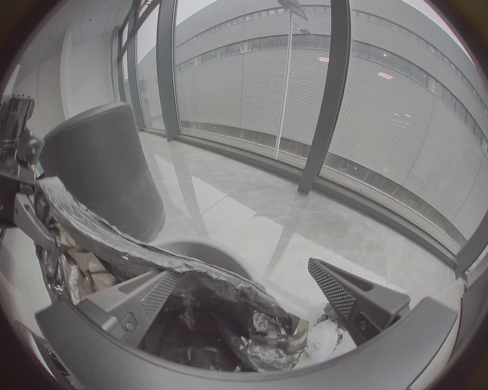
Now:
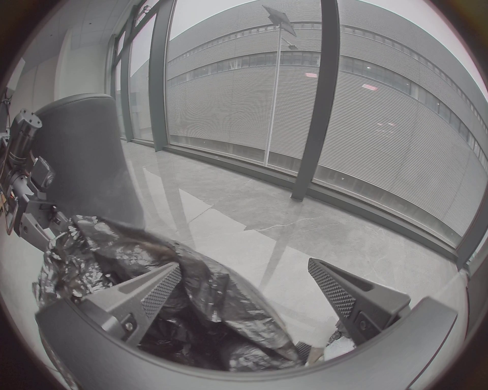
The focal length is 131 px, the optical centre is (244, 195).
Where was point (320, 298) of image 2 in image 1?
[314, 284]
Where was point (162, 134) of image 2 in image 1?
[173, 124]
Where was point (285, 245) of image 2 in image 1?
[288, 236]
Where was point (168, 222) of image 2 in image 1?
[185, 211]
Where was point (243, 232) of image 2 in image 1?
[251, 222]
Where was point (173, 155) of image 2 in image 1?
[185, 145]
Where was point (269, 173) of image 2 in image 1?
[278, 165]
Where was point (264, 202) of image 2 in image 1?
[271, 194]
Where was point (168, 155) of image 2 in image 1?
[181, 145]
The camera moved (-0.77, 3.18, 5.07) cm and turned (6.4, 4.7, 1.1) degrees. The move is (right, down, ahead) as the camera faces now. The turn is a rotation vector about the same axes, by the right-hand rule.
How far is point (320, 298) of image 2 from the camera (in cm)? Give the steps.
Match in image 1: (314, 284)
Lens distortion: too large to triangulate
Depth by eye ≈ 25.8 cm
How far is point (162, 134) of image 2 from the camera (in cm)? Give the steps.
Match in image 1: (173, 124)
Lens distortion: too large to triangulate
Depth by eye ≈ 114.8 cm
